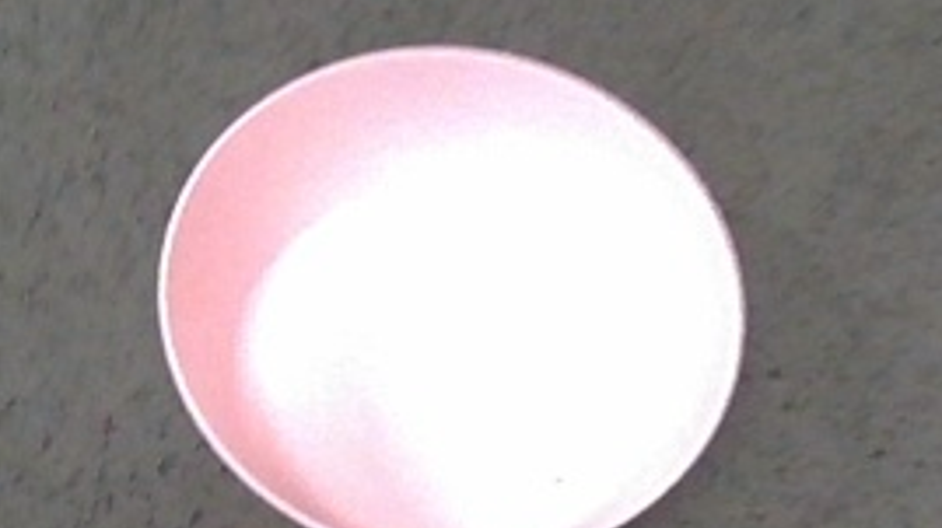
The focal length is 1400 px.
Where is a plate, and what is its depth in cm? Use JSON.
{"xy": [453, 281], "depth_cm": 33.8}
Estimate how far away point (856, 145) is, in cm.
37.7
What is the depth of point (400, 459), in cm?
31.6
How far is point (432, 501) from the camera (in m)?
0.313
